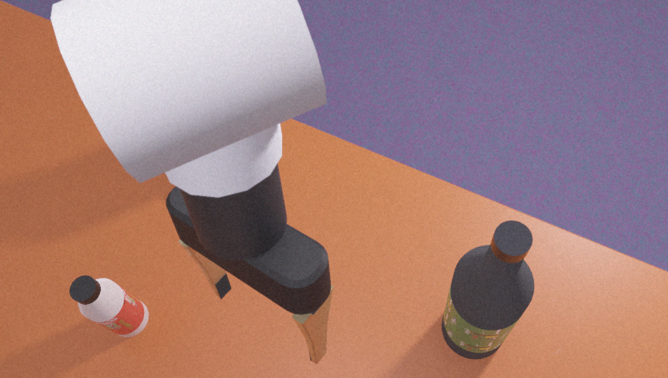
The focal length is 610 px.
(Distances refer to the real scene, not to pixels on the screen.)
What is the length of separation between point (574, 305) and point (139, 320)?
541mm

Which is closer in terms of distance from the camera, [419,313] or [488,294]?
[488,294]

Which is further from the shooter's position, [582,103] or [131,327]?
[582,103]

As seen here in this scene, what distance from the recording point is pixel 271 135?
0.346m

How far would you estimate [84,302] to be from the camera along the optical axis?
680 mm

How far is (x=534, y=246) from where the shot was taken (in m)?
0.790

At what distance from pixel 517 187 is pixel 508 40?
46.9 centimetres

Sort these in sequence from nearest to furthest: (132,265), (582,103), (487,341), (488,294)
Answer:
(488,294) → (487,341) → (132,265) → (582,103)

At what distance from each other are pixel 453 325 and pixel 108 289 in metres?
0.392

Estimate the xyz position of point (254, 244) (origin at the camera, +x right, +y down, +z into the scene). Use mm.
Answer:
(-52, 36, 401)

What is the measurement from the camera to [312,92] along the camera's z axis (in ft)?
0.996

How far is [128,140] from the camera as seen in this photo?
282 mm

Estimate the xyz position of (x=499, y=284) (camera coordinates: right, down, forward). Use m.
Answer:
(0.144, 0.084, 0.537)

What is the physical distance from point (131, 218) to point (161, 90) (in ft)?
2.071

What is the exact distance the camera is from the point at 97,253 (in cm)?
84.7

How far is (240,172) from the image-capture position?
0.340m

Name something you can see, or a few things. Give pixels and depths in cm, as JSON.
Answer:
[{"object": "bottle", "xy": [489, 293], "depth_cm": 54.8}]

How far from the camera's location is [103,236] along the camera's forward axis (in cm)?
85.7
